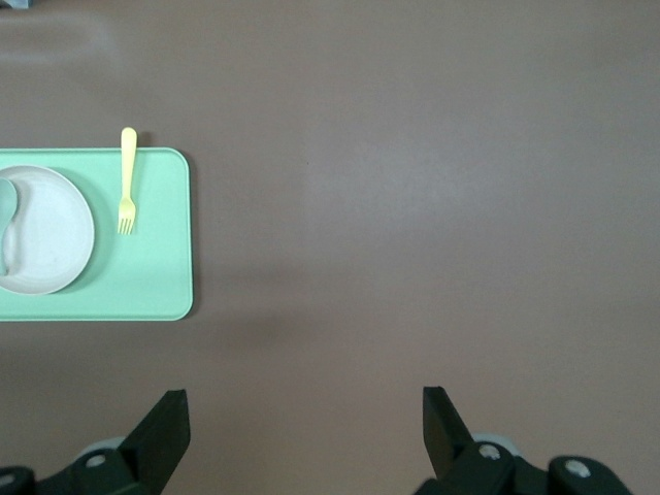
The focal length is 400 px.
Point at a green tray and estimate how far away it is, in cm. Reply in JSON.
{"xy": [136, 277], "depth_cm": 61.9}
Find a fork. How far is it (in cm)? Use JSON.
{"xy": [129, 136], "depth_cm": 58.3}
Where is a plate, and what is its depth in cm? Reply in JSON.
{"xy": [48, 236], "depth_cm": 61.4}
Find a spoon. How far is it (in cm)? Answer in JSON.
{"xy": [7, 191], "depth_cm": 60.0}
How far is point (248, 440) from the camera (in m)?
0.638
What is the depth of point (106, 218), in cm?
61.3
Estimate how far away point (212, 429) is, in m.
0.637
